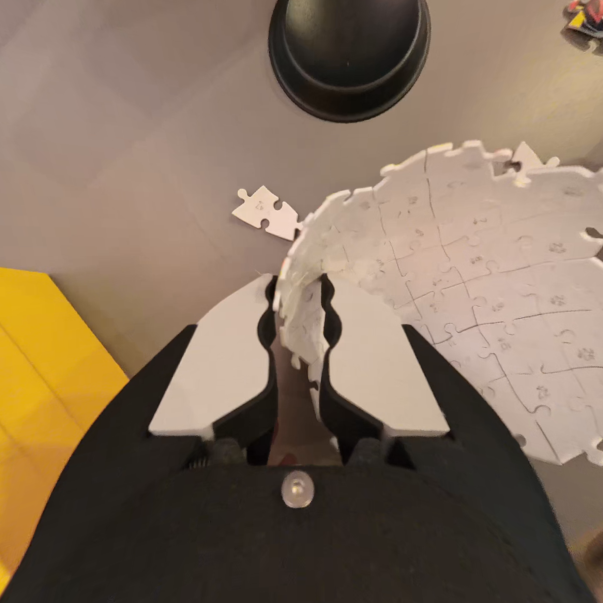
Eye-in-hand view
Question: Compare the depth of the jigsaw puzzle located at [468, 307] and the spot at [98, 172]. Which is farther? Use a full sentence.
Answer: Out of the jigsaw puzzle located at [468, 307] and the spot at [98, 172], the one further from the camera is the spot at [98, 172].

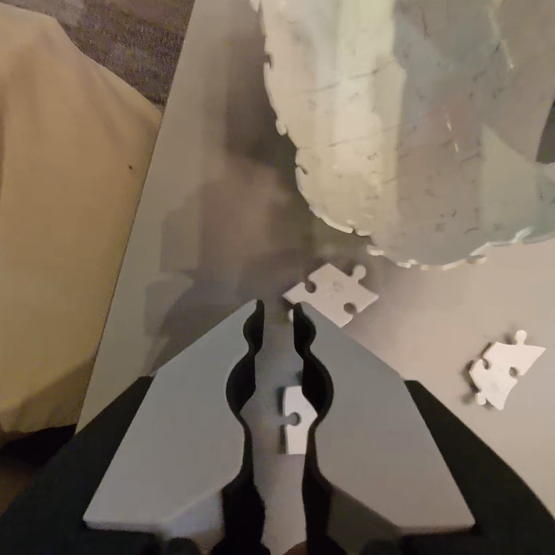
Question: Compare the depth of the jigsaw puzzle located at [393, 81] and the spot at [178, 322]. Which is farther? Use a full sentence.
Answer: Out of the jigsaw puzzle located at [393, 81] and the spot at [178, 322], the one further from the camera is the jigsaw puzzle located at [393, 81].

